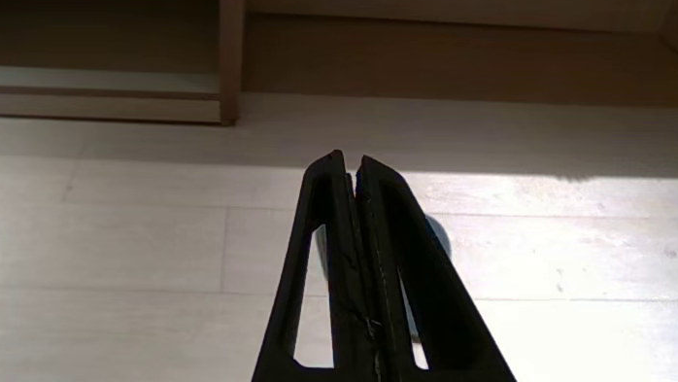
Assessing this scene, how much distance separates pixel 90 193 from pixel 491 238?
0.704 metres

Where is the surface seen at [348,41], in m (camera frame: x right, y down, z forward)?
(0.021, -0.382, 1.608)

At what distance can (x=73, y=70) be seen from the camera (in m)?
1.239

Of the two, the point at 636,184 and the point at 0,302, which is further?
the point at 636,184

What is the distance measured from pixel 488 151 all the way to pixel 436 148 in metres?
0.107

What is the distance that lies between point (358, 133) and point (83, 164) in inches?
21.41

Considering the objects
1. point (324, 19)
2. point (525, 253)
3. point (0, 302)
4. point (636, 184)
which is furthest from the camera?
point (324, 19)

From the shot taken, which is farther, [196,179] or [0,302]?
[196,179]

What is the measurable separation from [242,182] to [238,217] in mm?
93

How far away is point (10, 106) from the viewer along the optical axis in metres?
1.206

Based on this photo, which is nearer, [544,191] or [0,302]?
[0,302]

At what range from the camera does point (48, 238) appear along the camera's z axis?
0.989m

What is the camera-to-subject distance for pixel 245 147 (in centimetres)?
122.9

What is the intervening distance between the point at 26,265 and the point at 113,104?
0.405m

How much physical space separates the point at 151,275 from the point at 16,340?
0.683ft

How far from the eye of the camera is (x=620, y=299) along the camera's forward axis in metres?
1.027

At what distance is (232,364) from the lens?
2.798ft

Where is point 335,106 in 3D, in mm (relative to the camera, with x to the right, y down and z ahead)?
(-10, -184, 1370)

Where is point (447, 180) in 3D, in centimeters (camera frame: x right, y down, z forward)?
(20.5, -2.1, 121.7)

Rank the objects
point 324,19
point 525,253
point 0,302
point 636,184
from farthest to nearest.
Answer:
point 324,19
point 636,184
point 525,253
point 0,302

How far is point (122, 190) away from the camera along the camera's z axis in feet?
3.610

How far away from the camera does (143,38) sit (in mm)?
1369

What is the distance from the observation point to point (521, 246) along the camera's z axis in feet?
3.606
